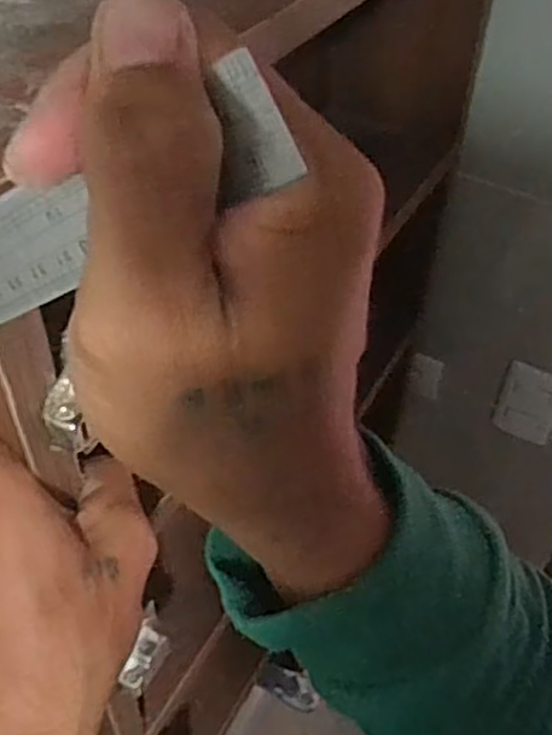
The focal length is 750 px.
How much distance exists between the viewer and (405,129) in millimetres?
630

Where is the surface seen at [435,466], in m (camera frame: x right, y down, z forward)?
(0.210, 0.129, 0.992)

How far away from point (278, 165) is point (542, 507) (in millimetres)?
889

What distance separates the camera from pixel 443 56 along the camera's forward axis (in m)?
0.572

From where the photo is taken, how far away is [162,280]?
0.147m

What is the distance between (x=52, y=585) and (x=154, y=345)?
0.143 meters

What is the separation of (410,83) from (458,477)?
548 millimetres

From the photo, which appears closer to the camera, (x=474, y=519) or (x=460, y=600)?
(x=460, y=600)

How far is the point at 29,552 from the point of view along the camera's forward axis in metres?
0.259

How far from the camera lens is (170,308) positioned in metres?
0.149

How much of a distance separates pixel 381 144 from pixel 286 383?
21.17 inches

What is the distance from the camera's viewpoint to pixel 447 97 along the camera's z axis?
0.590m

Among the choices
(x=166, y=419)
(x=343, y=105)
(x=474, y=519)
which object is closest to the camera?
(x=166, y=419)

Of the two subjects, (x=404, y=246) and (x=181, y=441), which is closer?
(x=181, y=441)

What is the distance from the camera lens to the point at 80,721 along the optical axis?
257 millimetres

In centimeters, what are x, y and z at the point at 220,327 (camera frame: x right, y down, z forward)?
(-1.1, -0.8, 15.2)

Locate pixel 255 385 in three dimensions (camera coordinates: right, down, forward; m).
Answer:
(-0.004, 0.004, 0.160)

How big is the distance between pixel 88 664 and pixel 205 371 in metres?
0.151

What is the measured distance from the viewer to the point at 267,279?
15.3cm

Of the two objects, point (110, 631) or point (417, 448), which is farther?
point (417, 448)

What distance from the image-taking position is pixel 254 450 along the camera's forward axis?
6.78 inches

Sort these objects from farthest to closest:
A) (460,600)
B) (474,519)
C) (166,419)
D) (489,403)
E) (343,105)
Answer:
(489,403) > (343,105) > (474,519) > (460,600) > (166,419)

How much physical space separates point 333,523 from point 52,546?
11.4 cm
